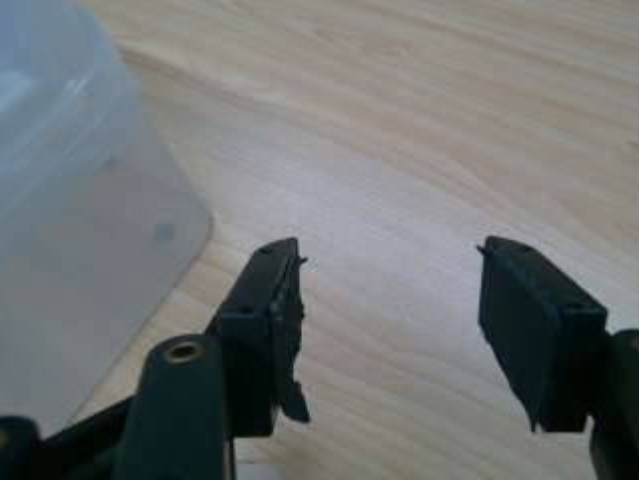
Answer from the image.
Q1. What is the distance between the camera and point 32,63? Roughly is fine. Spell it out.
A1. fourteen centimetres

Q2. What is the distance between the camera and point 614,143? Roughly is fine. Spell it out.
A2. twenty-three centimetres

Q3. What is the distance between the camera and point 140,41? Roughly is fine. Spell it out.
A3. thirty-three centimetres

